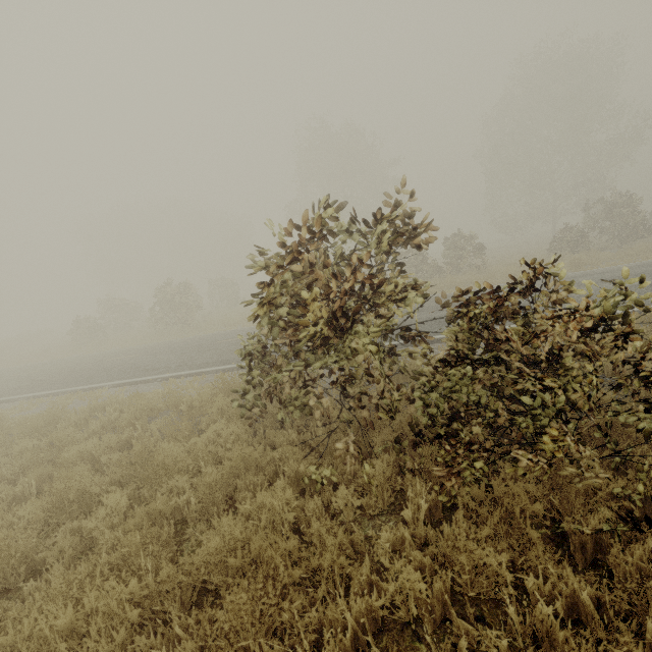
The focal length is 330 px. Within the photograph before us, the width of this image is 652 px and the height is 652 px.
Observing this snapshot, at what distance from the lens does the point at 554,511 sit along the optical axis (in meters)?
3.10

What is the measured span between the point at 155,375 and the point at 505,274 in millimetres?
18480

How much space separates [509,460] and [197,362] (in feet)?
33.6

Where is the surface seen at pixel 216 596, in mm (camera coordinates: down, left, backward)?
(2662, 1078, -3209)

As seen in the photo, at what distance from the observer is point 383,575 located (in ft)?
10.1

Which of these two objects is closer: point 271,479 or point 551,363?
point 551,363

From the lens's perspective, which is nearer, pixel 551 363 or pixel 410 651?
pixel 410 651

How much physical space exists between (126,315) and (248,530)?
3136 centimetres

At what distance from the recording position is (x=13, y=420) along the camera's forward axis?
8.79 m

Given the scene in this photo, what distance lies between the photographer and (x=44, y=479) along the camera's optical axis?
239 inches

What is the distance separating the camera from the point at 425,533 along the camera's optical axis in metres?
3.33

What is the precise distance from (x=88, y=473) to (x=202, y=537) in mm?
2490

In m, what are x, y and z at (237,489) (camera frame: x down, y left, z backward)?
(2.20, 1.18, -4.38)

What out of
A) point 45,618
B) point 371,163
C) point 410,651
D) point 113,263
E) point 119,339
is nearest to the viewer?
point 410,651

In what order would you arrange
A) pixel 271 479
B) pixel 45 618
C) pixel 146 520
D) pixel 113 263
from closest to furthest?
pixel 45 618 → pixel 146 520 → pixel 271 479 → pixel 113 263

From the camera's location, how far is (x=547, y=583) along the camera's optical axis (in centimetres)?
250

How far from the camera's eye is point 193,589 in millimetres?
3041

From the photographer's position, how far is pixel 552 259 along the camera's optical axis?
3.06m

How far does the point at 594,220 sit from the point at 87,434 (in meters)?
29.8

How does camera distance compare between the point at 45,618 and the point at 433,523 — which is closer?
the point at 45,618

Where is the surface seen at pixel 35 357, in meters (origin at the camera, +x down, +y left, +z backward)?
(2.30, 21.57, -24.17)
